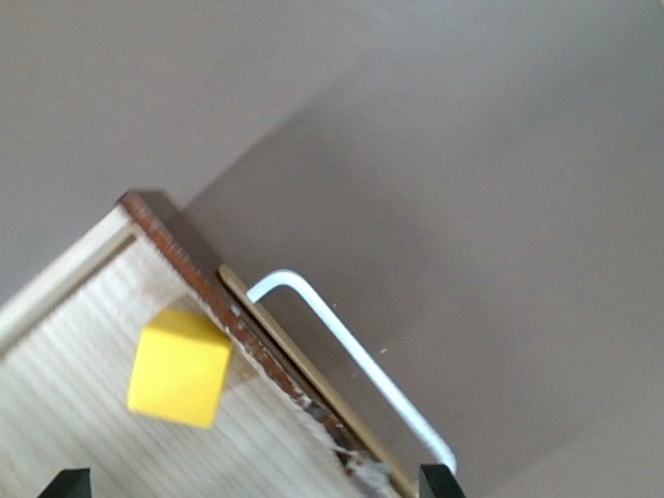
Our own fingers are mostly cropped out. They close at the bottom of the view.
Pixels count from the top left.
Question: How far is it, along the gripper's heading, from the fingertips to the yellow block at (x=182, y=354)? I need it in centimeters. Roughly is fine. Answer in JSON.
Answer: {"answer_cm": 14}

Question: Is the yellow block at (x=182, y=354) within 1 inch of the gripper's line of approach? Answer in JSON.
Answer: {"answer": false}

